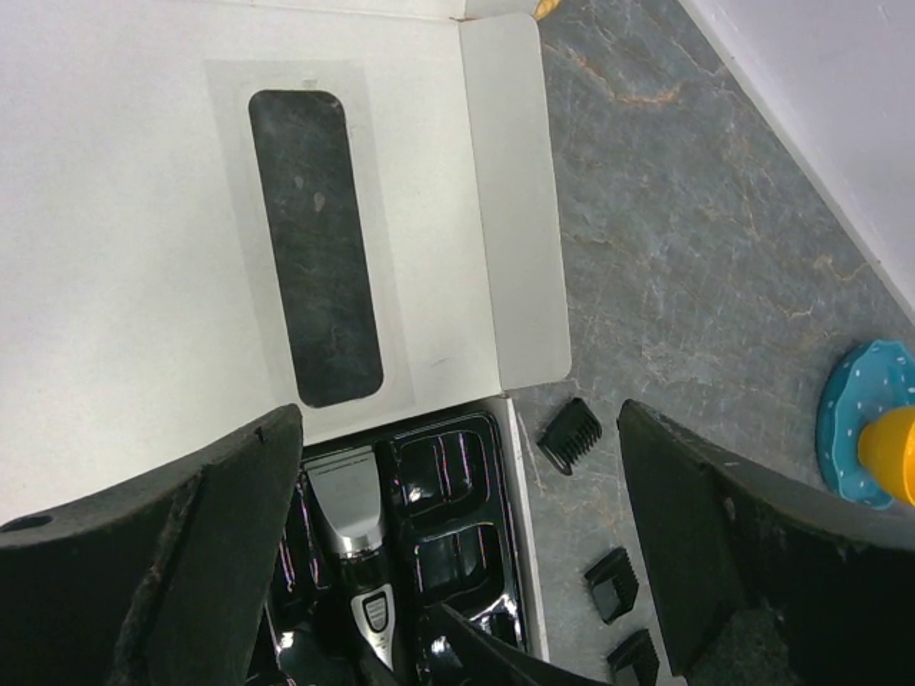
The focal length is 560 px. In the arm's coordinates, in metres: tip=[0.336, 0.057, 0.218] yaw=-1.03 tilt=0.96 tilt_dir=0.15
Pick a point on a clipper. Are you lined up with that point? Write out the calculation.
Clipper: pixel (352, 529)
Spot straight below the gripper: (320, 378)
Gap right in the image ≈ 0.022 m
Gap up in the image ≈ -0.084 m
Image right, in the arm's axes = (cos(yaw), sin(yaw)) = (cos(-1.03), sin(-1.03)) = (0.515, -0.857)
Image up, in the arm's axes = (-sin(yaw), cos(yaw)) = (0.857, 0.515)
Move = gap right · image right + gap up · image up = 0.022 · (0.515, -0.857) + (-0.084) · (0.857, 0.515) = (-0.061, -0.062) m
Target = tip + move = (0.336, 0.057) + (-0.061, -0.062) = (0.275, -0.005) m
Distance to move = √((-0.061)² + (-0.062)²) = 0.087 m
Lined up (within 0.02 m)? 0.087 ≥ 0.02, so no
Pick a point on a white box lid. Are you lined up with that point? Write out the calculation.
White box lid: pixel (143, 215)
Spot straight below the gripper: (320, 378)
Gap right in the image ≈ -0.076 m
Gap up in the image ≈ 0.073 m
Image right, in the arm's axes = (cos(yaw), sin(yaw)) = (cos(-1.03), sin(-1.03)) = (0.515, -0.857)
Image up, in the arm's axes = (-sin(yaw), cos(yaw)) = (0.857, 0.515)
Move = gap right · image right + gap up · image up = -0.076 · (0.515, -0.857) + 0.073 · (0.857, 0.515) = (0.023, 0.103) m
Target = tip + move = (0.336, 0.057) + (0.023, 0.103) = (0.359, 0.160) m
Distance to move = √(0.023² + 0.103²) = 0.106 m
Lined up (within 0.02 m)? 0.106 ≥ 0.02, so no
